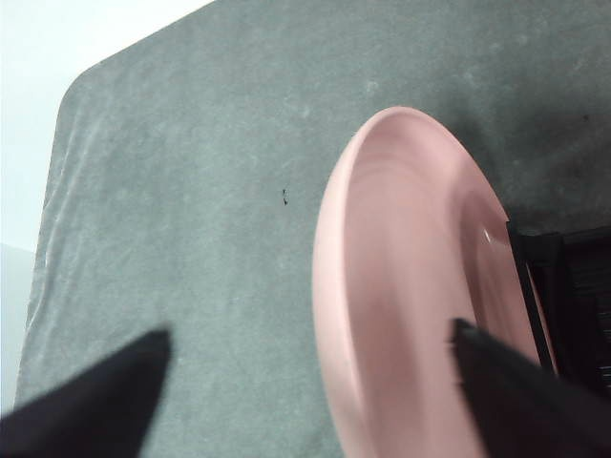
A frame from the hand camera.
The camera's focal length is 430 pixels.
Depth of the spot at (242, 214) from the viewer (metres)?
0.408 m
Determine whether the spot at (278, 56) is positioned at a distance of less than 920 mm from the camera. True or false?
True
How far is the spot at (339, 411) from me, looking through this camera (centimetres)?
11.1 cm
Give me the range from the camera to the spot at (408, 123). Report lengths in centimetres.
20.0 cm
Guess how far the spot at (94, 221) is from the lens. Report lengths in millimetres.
508 mm
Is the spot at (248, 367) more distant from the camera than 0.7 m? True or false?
False
